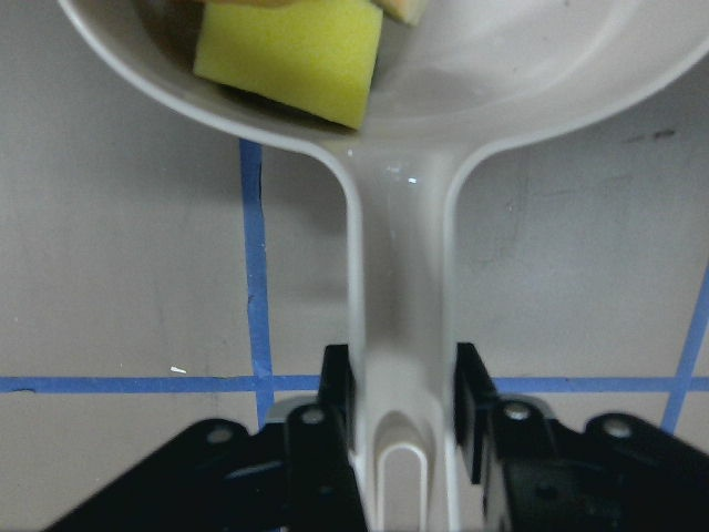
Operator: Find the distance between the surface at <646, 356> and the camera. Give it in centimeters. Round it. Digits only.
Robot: 29
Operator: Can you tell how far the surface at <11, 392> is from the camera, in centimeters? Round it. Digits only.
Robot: 28
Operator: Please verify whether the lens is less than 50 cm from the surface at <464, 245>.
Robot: Yep.
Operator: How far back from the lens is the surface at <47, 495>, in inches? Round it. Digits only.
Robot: 12
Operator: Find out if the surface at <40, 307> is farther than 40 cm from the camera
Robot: Nope.
